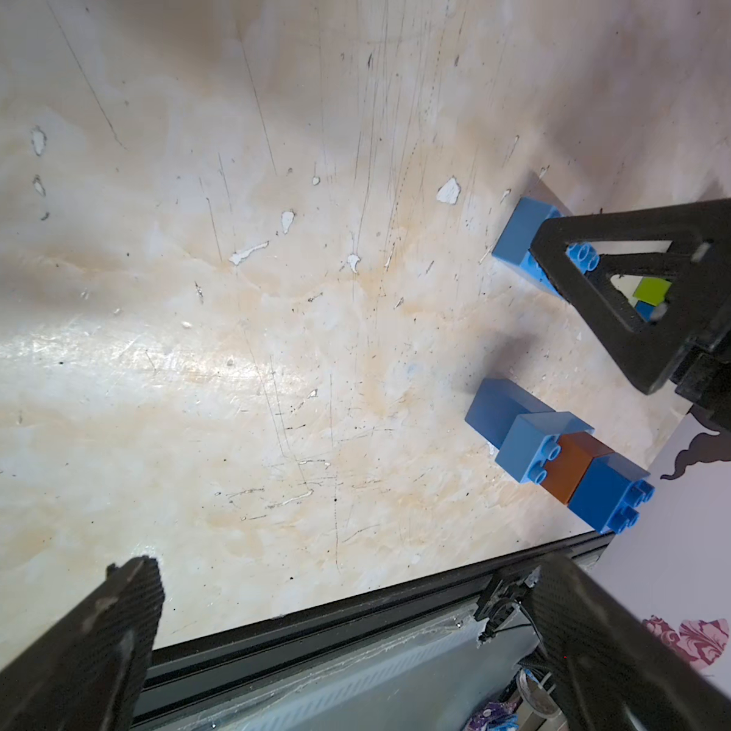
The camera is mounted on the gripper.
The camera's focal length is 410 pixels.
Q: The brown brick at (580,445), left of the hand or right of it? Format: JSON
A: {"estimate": "right"}
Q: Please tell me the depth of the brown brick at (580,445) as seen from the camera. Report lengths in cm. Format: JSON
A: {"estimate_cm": 22.7}
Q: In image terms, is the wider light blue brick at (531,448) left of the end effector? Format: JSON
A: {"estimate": false}
